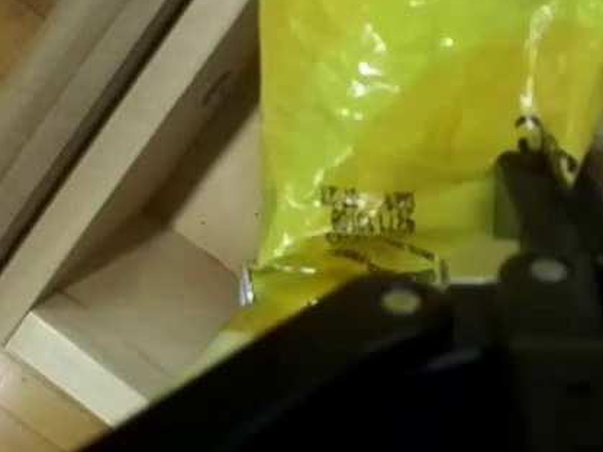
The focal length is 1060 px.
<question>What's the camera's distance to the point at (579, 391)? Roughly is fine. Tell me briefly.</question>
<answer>About 99mm.</answer>
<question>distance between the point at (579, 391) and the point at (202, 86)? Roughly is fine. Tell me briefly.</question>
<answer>Estimated: 186mm.</answer>
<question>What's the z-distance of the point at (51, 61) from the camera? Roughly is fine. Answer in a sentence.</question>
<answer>The point at (51, 61) sits about 241mm away.</answer>
